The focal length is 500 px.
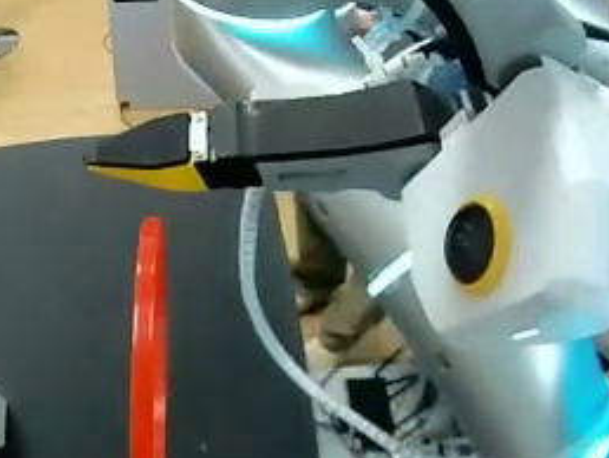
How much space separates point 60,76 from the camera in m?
2.06

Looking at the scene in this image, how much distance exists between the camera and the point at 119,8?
62.02 inches

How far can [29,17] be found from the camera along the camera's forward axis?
93.74 inches

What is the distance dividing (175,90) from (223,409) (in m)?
1.60

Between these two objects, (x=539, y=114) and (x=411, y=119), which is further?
(x=411, y=119)

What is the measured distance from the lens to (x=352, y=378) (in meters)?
1.37

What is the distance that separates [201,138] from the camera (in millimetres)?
182

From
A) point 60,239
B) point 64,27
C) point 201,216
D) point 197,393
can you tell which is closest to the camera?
point 197,393

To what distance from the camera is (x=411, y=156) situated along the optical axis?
0.575ft

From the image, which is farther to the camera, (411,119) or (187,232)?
(187,232)

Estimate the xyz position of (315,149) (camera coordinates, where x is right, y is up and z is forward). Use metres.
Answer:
(0.005, 0.028, 0.176)

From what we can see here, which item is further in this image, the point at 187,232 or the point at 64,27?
the point at 64,27

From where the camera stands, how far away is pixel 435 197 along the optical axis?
0.16 meters

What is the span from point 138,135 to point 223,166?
3.6 cm

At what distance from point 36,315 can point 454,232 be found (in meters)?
0.62

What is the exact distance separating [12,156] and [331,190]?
0.75 m

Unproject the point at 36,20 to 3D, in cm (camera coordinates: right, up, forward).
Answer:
(-133.9, 127.9, 236.8)

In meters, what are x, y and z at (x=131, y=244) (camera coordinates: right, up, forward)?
(-0.249, -0.018, 0.697)

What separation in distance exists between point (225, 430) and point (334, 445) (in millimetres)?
758

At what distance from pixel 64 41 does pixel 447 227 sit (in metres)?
2.62

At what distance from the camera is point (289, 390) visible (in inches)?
24.80

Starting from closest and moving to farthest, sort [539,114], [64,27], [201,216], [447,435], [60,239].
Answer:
[539,114], [60,239], [201,216], [447,435], [64,27]

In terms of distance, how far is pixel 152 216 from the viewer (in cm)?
73.6
